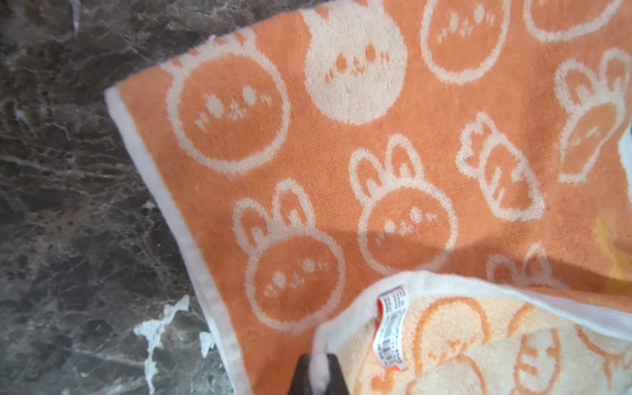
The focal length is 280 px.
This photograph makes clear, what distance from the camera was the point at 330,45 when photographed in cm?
12.9

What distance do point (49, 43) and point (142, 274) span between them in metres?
0.100

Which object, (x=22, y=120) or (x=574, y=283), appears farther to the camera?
(x=574, y=283)

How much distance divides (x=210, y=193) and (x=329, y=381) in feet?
0.277

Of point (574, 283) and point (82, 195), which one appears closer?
point (82, 195)

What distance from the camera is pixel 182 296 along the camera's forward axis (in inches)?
5.12

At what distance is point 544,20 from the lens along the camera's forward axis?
148mm

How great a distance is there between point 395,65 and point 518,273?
12.0cm

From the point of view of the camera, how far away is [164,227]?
12.9cm

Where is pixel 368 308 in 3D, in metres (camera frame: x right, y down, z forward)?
(0.025, 0.049, 0.130)

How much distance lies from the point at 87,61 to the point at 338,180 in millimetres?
120

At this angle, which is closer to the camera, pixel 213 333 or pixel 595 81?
pixel 213 333

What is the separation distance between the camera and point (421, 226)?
0.142m

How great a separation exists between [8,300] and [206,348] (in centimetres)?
8.5

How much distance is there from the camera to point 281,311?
12.9cm

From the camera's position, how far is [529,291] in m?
0.139

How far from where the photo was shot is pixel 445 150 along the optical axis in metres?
0.144

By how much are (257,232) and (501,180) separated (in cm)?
12.8

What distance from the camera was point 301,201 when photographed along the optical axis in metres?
0.132

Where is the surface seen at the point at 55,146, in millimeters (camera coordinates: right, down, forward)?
(-112, -20, 121)

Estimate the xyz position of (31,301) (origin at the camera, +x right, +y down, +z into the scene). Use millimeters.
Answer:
(-124, 43, 120)
